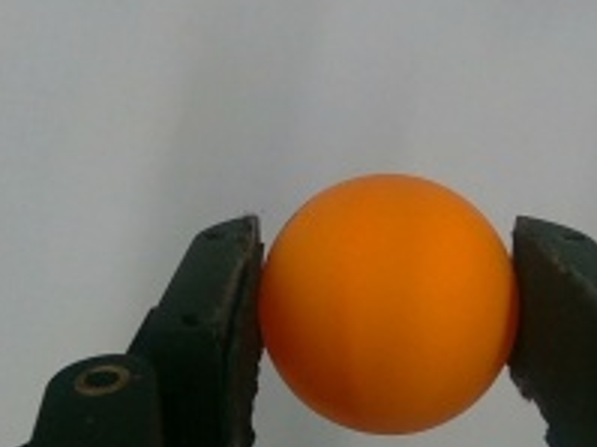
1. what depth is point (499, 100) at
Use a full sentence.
Point (499, 100) sits 281 millimetres from the camera.
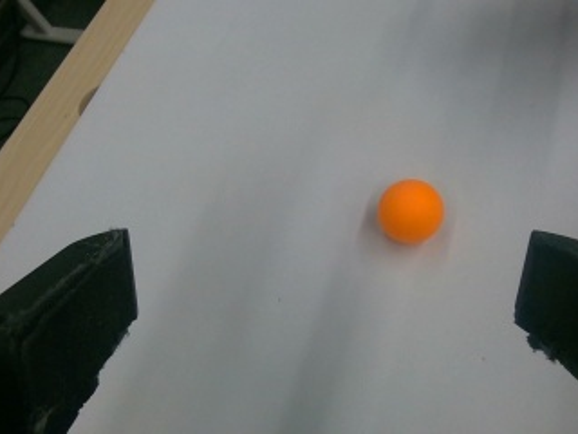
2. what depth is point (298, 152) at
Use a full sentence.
Point (298, 152) sits 310 millimetres from the camera.
